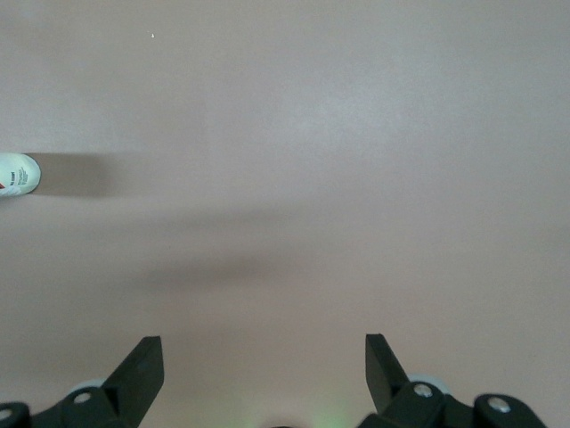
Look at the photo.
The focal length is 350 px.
* **pixel <370, 411> z-depth (cm):** 68
* **camera depth of pixel <133, 286> (cm):** 64
* **pixel <81, 127> camera depth (cm):** 60
